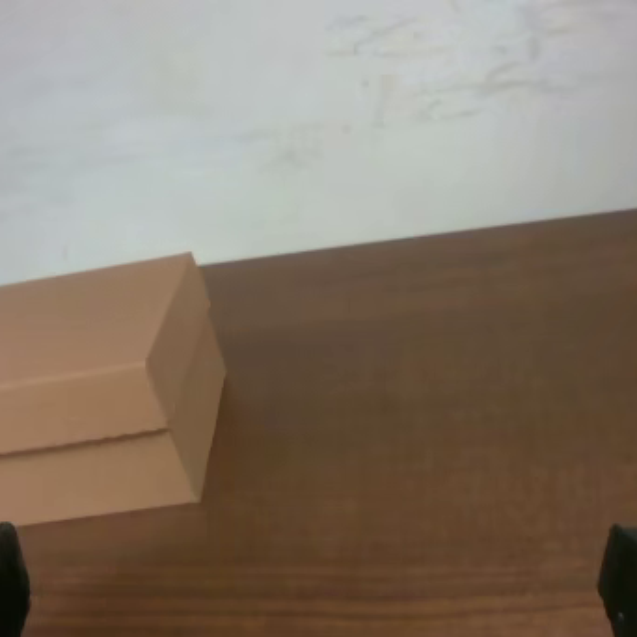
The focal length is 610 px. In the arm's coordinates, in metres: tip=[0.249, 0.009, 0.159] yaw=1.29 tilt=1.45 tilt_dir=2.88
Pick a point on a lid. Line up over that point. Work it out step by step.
Lid: at (36, 364)
Going straight down, the gripper lands: below the picture
Error right in the picture ≈ -0.159 m
Error up in the picture ≈ 0.191 m
Picture right, in the arm's axes = (cos(yaw), sin(yaw)) = (cos(1.29), sin(1.29)) = (0.277, 0.961)
Picture up, in the arm's axes = (-sin(yaw), cos(yaw)) = (-0.961, 0.277)
Move = error right × picture right + error up × picture up = -0.159 × (0.277, 0.961) + 0.191 × (-0.961, 0.277) = (-0.228, -0.100) m
New position = tip + move = (0.249, 0.009) + (-0.228, -0.100) = (0.021, -0.091) m
Distance to move = √((-0.228)² + (-0.100)²) = 0.249 m
Already lined up (within 0.02 m)? 0.249 ≥ 0.02, so no
